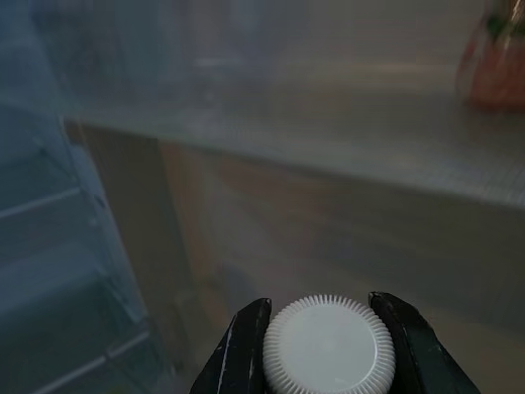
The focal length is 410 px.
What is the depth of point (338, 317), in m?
0.083
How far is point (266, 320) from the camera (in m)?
0.092
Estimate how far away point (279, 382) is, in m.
0.076
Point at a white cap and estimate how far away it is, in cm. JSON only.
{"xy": [328, 346], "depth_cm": 7.9}
